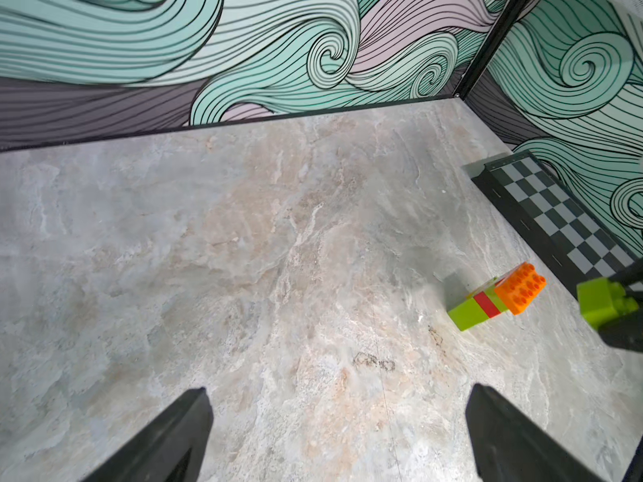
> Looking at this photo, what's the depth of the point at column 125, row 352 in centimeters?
29.0
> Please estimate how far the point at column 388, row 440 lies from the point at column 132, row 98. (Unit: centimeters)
55.9
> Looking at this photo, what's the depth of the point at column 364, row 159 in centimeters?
52.7
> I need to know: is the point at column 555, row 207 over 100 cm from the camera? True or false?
False
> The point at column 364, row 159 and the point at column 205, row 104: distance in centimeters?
29.7
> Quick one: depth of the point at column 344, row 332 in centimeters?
34.5
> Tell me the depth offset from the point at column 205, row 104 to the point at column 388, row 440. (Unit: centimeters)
-19.2
